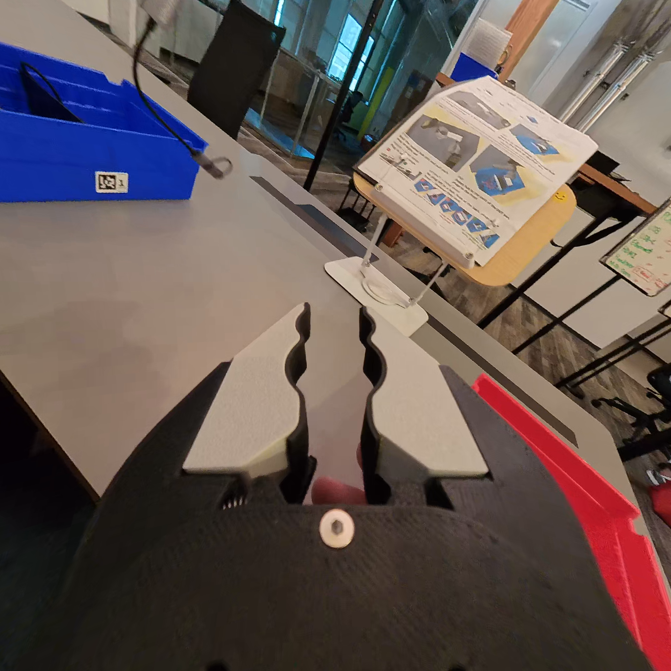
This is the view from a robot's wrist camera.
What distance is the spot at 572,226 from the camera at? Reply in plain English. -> Measured from the camera, the spot at 572,226 is 348.9 centimeters away.
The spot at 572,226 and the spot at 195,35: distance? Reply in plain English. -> As the crow flies, the spot at 572,226 to the spot at 195,35 is 573.7 centimeters.
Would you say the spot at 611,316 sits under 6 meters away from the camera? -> yes
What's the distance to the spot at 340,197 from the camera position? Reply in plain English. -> In camera coordinates, the spot at 340,197 has a depth of 340.8 centimeters.
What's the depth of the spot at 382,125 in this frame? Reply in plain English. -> Seen from the camera, the spot at 382,125 lies at a depth of 498.9 centimeters.
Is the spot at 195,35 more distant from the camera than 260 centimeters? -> yes
